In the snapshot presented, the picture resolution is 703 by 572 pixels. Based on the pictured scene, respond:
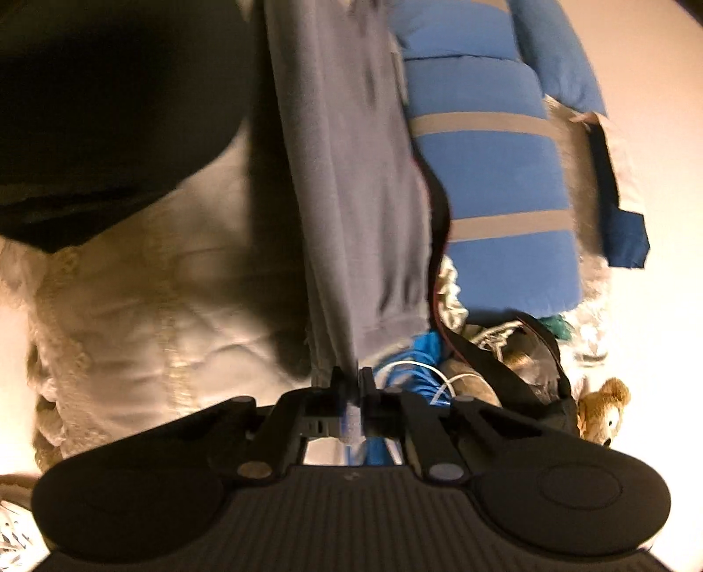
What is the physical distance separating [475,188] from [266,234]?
497 millimetres

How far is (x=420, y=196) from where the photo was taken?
19.31 inches

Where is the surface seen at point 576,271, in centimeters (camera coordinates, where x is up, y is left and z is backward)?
(5.4, -48.4, -56.8)

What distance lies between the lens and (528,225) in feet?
1.81

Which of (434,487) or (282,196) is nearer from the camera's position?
(434,487)

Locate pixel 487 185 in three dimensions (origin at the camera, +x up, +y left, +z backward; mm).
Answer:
(212, -264, -553)

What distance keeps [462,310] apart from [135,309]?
54.2 centimetres

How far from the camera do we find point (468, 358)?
502mm

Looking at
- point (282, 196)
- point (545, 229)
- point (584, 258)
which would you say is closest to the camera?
point (282, 196)

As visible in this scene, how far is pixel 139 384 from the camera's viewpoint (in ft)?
0.44

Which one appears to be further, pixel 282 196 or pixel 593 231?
pixel 593 231

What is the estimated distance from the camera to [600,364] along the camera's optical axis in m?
0.63

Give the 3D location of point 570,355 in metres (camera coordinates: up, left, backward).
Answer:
(-0.121, -0.456, -0.549)

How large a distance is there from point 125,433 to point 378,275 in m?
0.26

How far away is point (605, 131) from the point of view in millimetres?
500

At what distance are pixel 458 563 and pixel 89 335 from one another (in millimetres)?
174

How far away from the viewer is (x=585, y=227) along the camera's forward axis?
2.028ft

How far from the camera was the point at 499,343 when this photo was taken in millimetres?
532

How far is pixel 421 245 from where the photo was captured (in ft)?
1.53

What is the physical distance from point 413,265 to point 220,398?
1.036 feet

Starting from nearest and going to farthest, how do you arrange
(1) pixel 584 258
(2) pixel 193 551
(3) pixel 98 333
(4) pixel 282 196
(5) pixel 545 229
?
(2) pixel 193 551, (3) pixel 98 333, (4) pixel 282 196, (5) pixel 545 229, (1) pixel 584 258

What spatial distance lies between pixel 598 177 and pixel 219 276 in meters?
0.83

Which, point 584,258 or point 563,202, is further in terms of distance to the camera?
point 584,258
